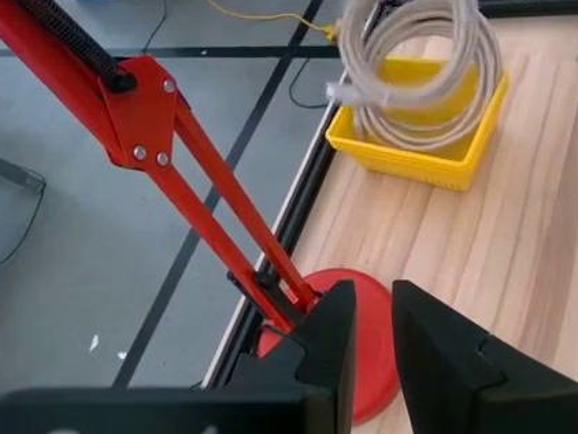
**Question:** After going 630 millimetres forward, am I still short of the yellow basket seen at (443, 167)?
**Answer:** no

